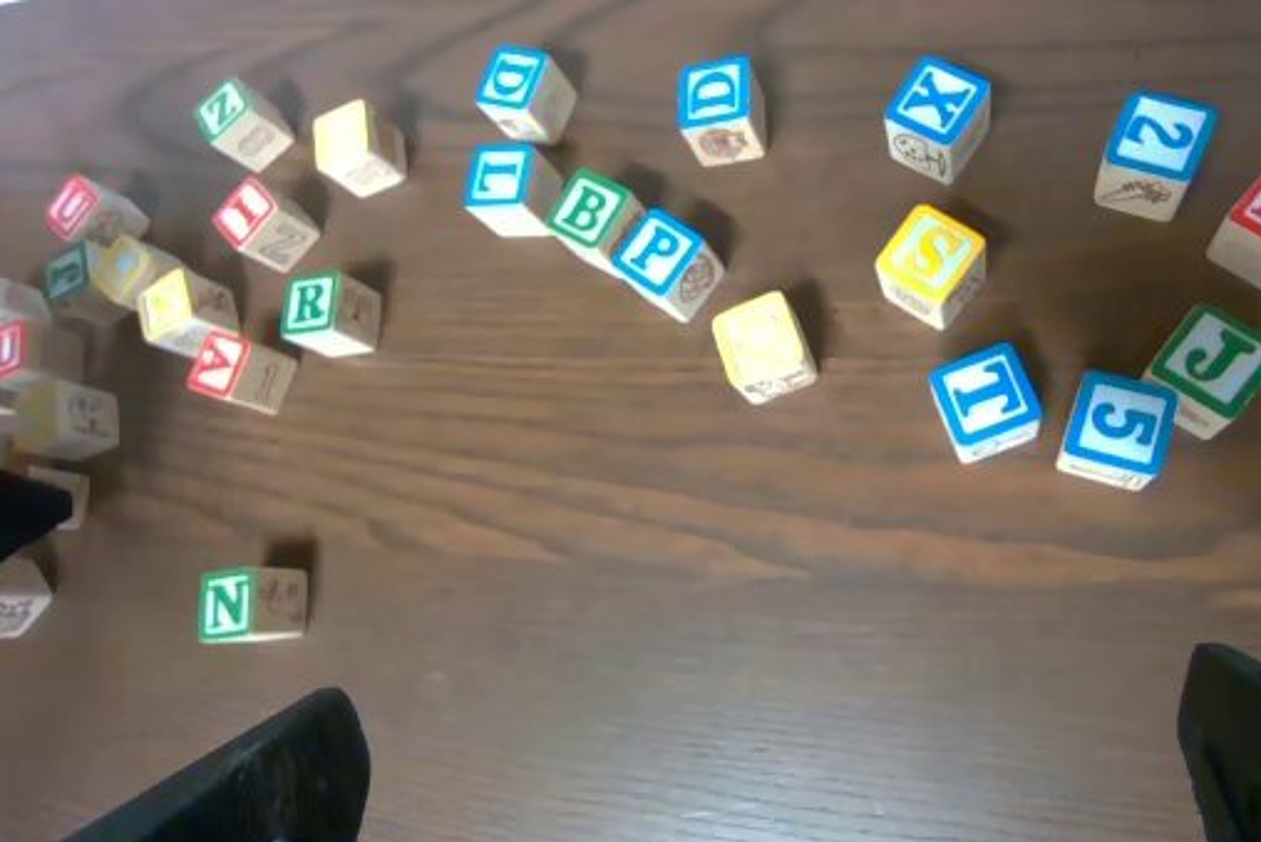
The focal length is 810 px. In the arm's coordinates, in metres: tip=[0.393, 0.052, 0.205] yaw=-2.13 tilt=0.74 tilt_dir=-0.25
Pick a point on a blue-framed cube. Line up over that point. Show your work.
Blue-framed cube: at (984, 393)
Going straight down, the gripper lands at: (906, 692)
Offset right in the picture ≈ 0.034 m
Offset up in the picture ≈ 0.099 m
Picture right, in the arm's axes = (cos(yaw), sin(yaw)) = (cos(-2.13), sin(-2.13)) = (-0.531, -0.848)
Picture up, in the arm's axes = (-sin(yaw), cos(yaw)) = (0.848, -0.531)
Move = offset right × picture right + offset up × picture up = 0.034 × (-0.531, -0.848) + 0.099 × (0.848, -0.531) = (0.066, -0.081) m
New position = tip + move = (0.393, 0.052) + (0.066, -0.081) = (0.459, -0.029) m
Distance to move = √(0.066² + (-0.081)²) = 0.104 m
Lined up already (within 0.02 m)? 0.104 ≥ 0.02, so no
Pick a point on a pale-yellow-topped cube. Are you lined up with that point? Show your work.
Pale-yellow-topped cube: at (768, 361)
Going straight down, the gripper lands at: (906, 692)
Offset right in the picture ≈ -0.042 m
Offset up in the picture ≈ 0.119 m
Picture right, in the arm's axes = (cos(yaw), sin(yaw)) = (cos(-2.13), sin(-2.13)) = (-0.531, -0.848)
Picture up, in the arm's axes = (-sin(yaw), cos(yaw)) = (0.848, -0.531)
Move = offset right × picture right + offset up × picture up = -0.042 × (-0.531, -0.848) + 0.119 × (0.848, -0.531) = (0.123, -0.028) m
New position = tip + move = (0.393, 0.052) + (0.123, -0.028) = (0.516, 0.024) m
Distance to move = √(0.123² + (-0.028)²) = 0.126 m
Lined up (within 0.02 m)? 0.126 ≥ 0.02, so no
